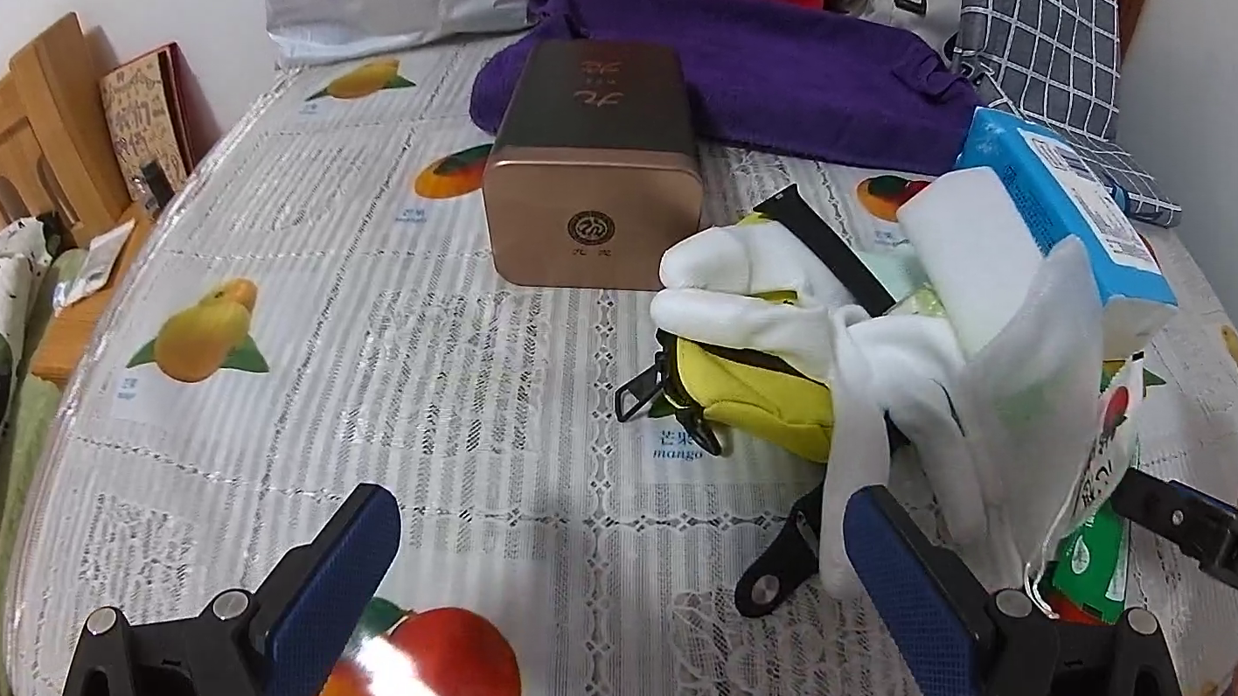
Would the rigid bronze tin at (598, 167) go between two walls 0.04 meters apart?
no
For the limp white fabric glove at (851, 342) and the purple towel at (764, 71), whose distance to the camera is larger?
the purple towel
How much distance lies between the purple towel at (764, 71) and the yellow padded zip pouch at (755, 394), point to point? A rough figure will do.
0.30 meters
